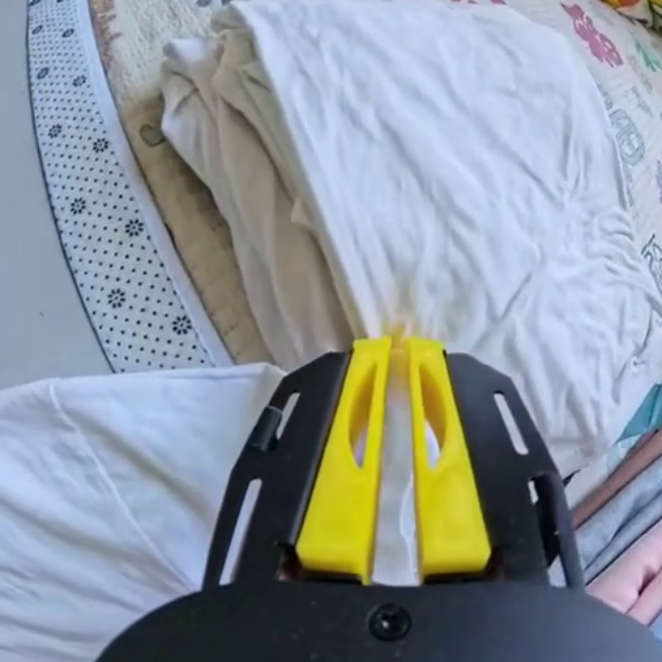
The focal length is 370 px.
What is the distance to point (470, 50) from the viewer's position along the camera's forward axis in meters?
0.150

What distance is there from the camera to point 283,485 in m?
0.075

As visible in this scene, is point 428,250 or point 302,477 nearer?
point 302,477

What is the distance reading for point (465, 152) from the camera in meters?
0.148

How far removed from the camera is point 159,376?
0.160m

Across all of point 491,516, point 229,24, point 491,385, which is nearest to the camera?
point 491,516

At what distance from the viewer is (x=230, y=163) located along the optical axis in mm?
147

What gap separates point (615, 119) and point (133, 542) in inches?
19.98

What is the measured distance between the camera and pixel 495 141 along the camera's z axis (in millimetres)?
155

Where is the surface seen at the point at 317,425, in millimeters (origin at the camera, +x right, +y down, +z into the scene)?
(-4, 23, 88)

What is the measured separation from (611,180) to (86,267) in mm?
323

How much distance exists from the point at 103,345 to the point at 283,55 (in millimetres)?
147

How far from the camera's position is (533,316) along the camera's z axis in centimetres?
15.9

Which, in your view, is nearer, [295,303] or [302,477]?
[302,477]

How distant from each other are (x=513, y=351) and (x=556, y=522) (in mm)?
112

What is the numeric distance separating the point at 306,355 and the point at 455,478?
0.321 ft

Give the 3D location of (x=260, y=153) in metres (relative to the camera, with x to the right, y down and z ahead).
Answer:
(-0.032, -0.073, 0.143)

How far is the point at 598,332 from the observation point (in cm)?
17.6

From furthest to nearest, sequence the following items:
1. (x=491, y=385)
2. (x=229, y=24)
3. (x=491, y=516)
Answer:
1. (x=229, y=24)
2. (x=491, y=385)
3. (x=491, y=516)

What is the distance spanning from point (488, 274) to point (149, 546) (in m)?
0.203

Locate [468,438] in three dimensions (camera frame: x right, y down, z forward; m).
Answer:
(0.031, 0.025, 0.079)

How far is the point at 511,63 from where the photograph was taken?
0.518 feet

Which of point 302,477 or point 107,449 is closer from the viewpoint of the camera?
point 302,477
